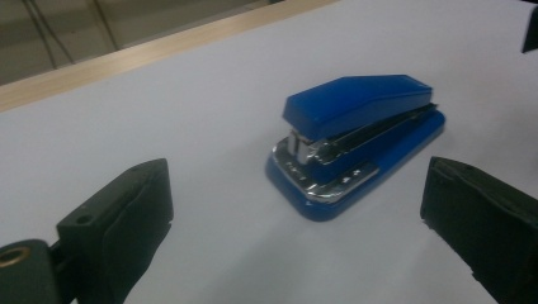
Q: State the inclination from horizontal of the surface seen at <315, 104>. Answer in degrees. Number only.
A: 8
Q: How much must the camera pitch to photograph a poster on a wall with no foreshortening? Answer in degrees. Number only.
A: 47
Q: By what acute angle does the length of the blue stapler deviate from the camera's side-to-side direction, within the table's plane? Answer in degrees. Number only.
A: 37
